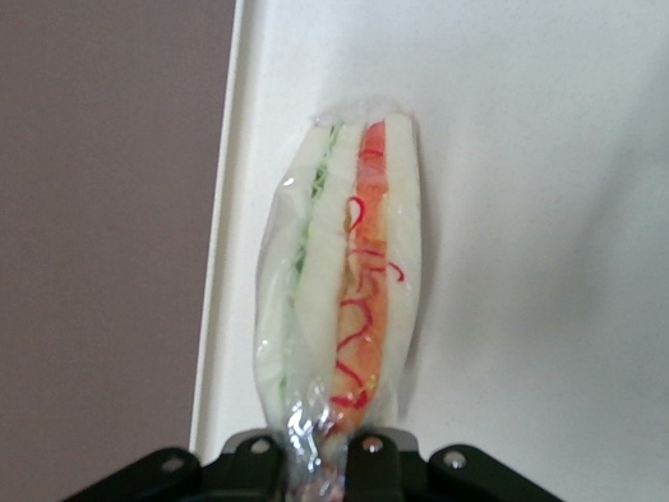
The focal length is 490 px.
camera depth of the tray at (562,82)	20 centimetres
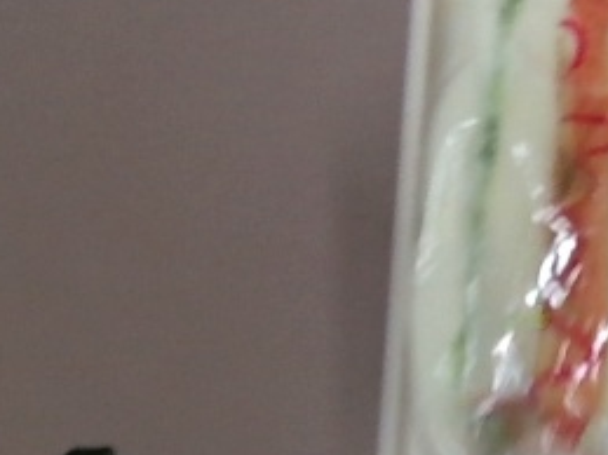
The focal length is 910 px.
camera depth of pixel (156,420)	32 centimetres
